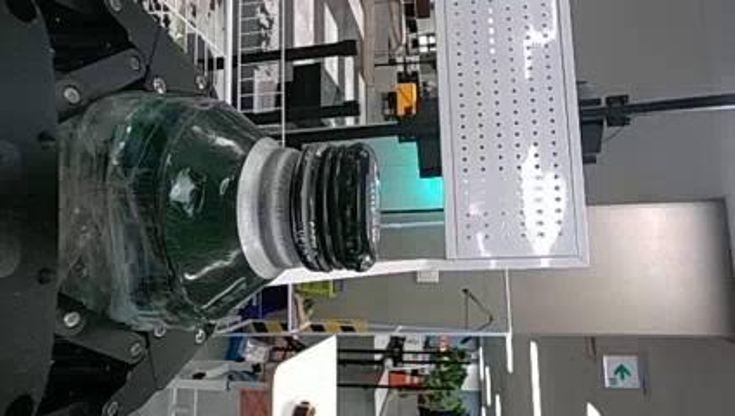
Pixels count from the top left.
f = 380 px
What depth would a depth sensor at the camera report for the surface at (x=153, y=227) in cm?
9.0 cm.
Kindly provide the distance between the surface at (x=122, y=245) and the surface at (x=134, y=193). In cm, please.
1.4 cm.
For this image, determine the depth of the surface at (x=122, y=226). In cm, please.
9.2 cm.
What distance separates the surface at (x=175, y=240) from the camera in cm?
9.1 cm.
Find the distance between the surface at (x=144, y=267) and the camera. In cm, please.
9.3 cm.
Quick check: how far is the surface at (x=175, y=240) from the surface at (x=153, y=227) in cm?
0.6 cm.
